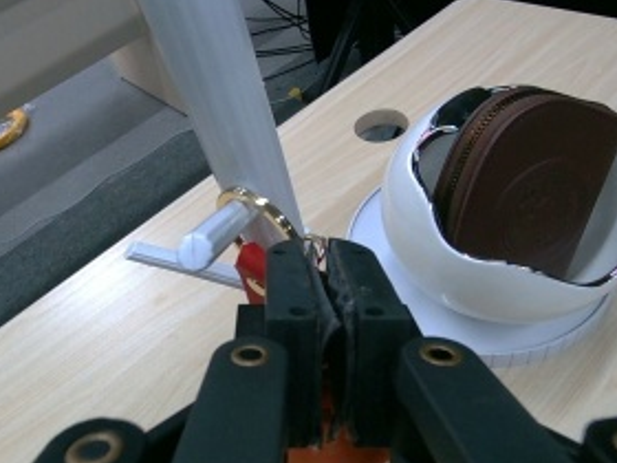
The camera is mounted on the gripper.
Is it more than 10 centimetres from the camera to the brown round pouch @ [534, 179]? Answer: Yes.
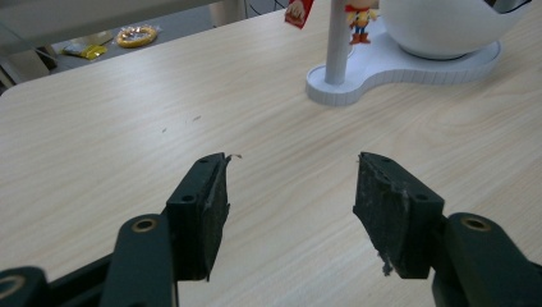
Is it more than 50 centimetres from the camera to the surface at [96, 127]? Answer: No.
